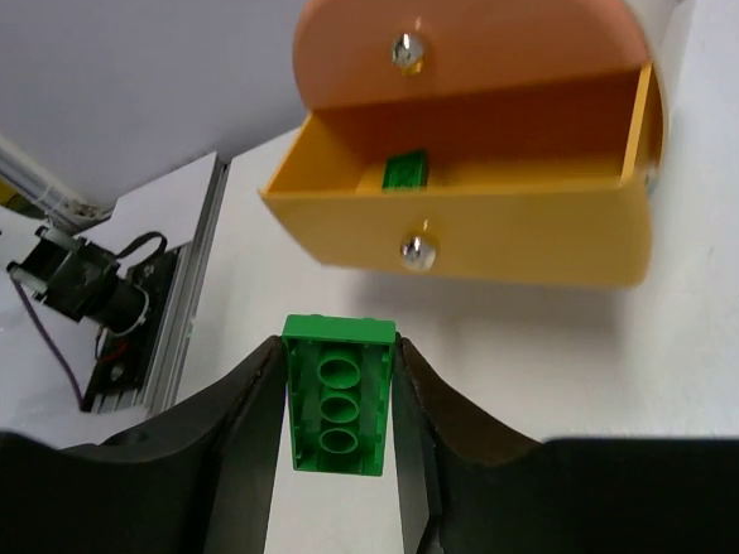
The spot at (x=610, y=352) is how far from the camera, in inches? 13.4 inches
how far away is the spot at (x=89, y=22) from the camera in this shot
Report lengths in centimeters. 63.9 centimeters
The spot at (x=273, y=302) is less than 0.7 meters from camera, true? Yes
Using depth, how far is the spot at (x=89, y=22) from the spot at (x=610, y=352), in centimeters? 71.9 centimeters
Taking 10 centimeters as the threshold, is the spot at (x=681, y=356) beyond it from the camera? Yes
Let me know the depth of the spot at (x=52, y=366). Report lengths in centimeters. 65.9 centimeters
